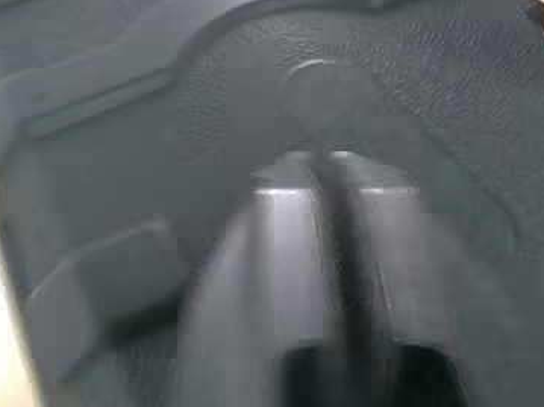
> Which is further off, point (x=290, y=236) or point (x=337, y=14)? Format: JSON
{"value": "point (x=337, y=14)"}
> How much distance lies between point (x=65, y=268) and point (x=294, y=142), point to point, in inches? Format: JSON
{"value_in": 1.9}
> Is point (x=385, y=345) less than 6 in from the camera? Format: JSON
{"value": true}
